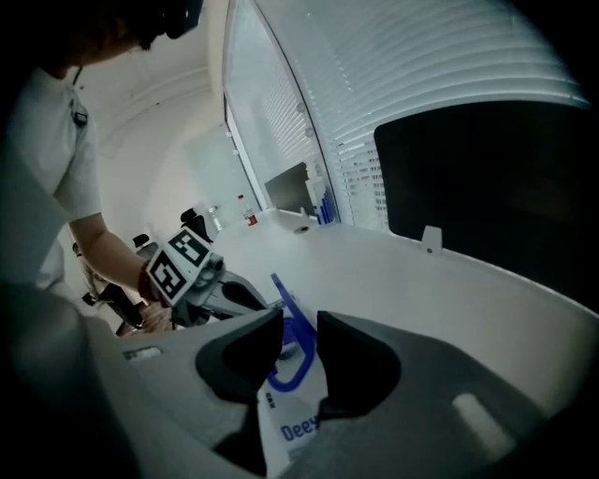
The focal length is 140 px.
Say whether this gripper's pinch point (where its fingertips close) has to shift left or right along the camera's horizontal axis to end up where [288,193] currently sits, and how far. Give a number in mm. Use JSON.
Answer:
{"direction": "left", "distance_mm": 58}

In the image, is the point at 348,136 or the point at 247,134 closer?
the point at 348,136

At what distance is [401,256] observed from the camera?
0.817 feet

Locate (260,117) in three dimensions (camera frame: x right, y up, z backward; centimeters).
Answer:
(-22.5, 69.3, -63.1)

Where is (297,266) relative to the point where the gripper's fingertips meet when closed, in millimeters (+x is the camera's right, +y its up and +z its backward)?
(-2, -11, -243)

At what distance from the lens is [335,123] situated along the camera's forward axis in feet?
1.002

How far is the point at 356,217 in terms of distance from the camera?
0.424 metres

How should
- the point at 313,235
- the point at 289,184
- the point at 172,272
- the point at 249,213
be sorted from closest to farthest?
the point at 172,272 → the point at 313,235 → the point at 289,184 → the point at 249,213

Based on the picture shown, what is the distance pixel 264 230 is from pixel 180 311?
0.592 metres

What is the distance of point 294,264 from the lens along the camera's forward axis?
1.188 feet

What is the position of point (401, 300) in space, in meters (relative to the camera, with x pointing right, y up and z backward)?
(0.149, -0.089, -0.173)

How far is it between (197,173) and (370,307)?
8.687 feet

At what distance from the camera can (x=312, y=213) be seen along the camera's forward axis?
0.622m

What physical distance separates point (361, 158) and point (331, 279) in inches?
11.63

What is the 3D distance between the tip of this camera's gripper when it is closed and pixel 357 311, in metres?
0.135

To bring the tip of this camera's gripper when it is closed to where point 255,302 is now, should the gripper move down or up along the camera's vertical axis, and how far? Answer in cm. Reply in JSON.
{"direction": "down", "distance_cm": 5.1}

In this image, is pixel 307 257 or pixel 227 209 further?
pixel 227 209

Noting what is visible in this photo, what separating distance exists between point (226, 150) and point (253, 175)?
2.153 feet

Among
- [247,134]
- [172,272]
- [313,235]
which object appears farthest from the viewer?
[247,134]

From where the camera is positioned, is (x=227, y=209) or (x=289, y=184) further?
(x=227, y=209)

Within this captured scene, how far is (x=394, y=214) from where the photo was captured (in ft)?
0.876

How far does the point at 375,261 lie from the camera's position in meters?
0.268

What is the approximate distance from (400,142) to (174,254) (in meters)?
0.373

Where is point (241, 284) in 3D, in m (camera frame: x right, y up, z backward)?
(-0.103, -0.077, -0.228)

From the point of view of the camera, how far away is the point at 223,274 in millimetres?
224

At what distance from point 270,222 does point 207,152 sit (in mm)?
2003

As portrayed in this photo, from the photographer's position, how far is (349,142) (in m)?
0.308
